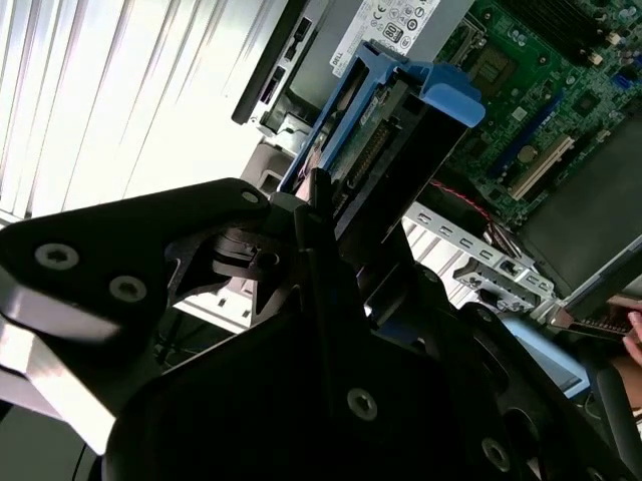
Camera distance of point (402, 399)? Round it.
=> 7 cm
How far is the sticker at pixel (402, 21) from me, looking through this camera? Round it.
=> 26 cm
Looking at this photo, would you say point (355, 286) is nearer to the camera than point (163, 282)?
=> No
Estimate depth: point (317, 220). Round it.
=> 12 cm
what depth is point (255, 344) at
Round it.
=> 8 cm
Need depth of point (542, 195) from the camera. Round it.
=> 47 cm
Depth reading at point (534, 125)? Round it.
=> 43 cm
